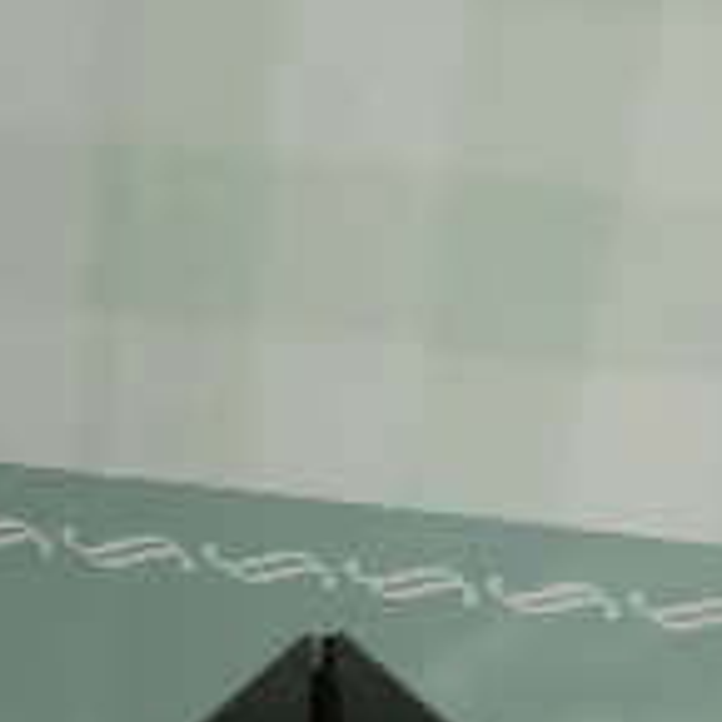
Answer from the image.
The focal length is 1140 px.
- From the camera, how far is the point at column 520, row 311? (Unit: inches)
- 11.0 inches
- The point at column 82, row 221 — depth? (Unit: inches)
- 10.8 inches
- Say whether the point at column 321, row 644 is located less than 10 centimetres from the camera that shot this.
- no
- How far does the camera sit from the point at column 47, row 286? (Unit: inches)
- 10.9 inches
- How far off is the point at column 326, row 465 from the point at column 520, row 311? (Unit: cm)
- 6.2 centimetres
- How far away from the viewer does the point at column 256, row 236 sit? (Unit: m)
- 0.275 metres
